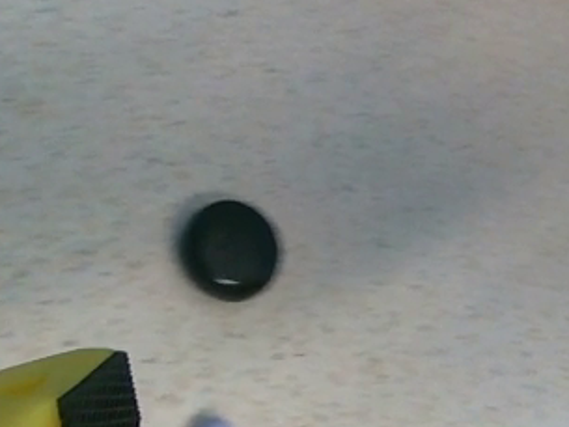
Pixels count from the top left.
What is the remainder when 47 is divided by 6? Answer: The remainder is 5.
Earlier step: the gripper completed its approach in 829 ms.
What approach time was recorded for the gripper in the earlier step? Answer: The recorded approach time was 829 ms.
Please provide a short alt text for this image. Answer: A glossy, dark, rounded object rests on a pale, flecked surface near a gripper finger.
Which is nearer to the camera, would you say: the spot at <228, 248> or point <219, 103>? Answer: the spot at <228, 248>
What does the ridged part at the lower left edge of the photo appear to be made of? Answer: Rubber or plastic
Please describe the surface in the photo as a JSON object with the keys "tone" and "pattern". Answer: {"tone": "light", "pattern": "speckled"}
